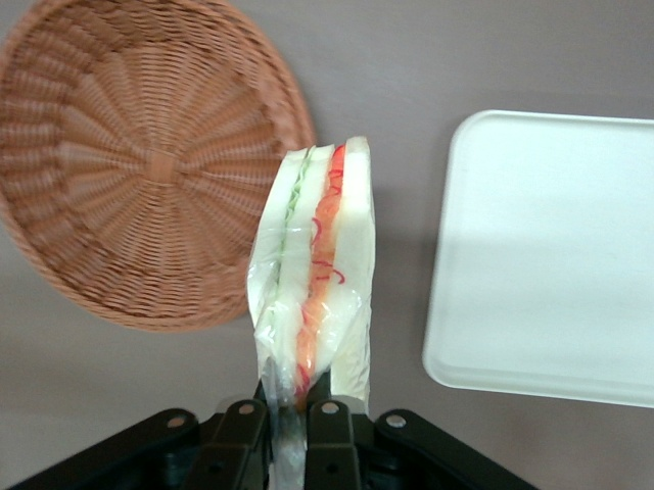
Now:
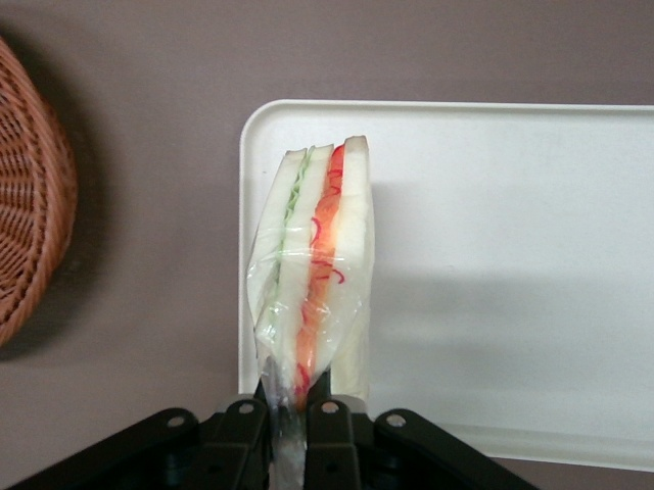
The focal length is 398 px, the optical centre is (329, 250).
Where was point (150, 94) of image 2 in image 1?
[369, 98]
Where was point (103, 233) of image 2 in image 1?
hidden
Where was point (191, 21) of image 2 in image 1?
[414, 34]
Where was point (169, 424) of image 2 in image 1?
on the gripper
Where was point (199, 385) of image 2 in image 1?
[387, 347]
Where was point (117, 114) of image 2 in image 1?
[336, 115]
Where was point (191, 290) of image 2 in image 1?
[389, 269]
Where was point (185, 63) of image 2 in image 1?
[404, 72]
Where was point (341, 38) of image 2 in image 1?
[550, 56]
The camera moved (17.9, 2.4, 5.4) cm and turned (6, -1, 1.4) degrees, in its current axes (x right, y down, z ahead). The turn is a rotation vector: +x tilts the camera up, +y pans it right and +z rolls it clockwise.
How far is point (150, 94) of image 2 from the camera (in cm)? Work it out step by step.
In image 1: (369, 98)
Lens distortion: small
With the camera's turn undone = (369, 98) rotated by (-6, 1, -1.4) degrees = (371, 143)
Parallax in x = 371 - 150 = 221 px
Pixels from centre = 371 - 329 = 42 px
Depth = (focal length * move right - pixels from centre * move ahead) / parallax = (398 * 17.9 - 42 * 5.4) / 221 = (7124.2 - 226.8) / 221 = 6897.4 / 221 = 31.2 cm
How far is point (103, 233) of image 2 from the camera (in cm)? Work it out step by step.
In image 1: hidden, so can't triangulate
Depth by eye: about 32.7 cm
